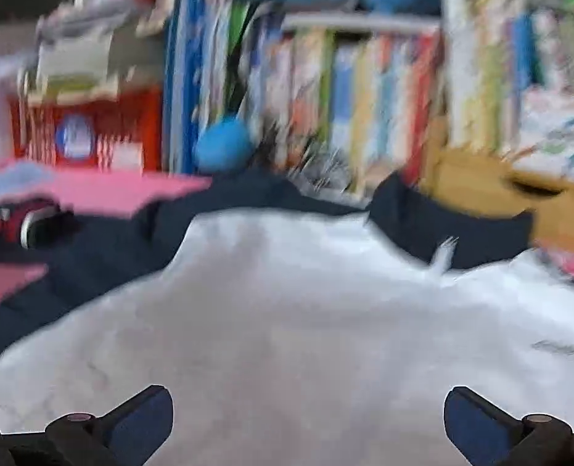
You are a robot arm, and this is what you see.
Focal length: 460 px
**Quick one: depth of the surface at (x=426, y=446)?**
Around 206 mm

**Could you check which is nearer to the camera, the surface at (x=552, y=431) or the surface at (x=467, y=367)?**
The surface at (x=552, y=431)

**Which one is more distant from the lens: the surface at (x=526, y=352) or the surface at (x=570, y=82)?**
The surface at (x=570, y=82)

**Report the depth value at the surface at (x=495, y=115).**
Around 535 mm

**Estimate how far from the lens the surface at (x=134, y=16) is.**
Around 592 mm

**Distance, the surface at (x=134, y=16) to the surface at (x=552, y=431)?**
Around 683 mm

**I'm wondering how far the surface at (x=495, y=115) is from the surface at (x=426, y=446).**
Around 461 mm

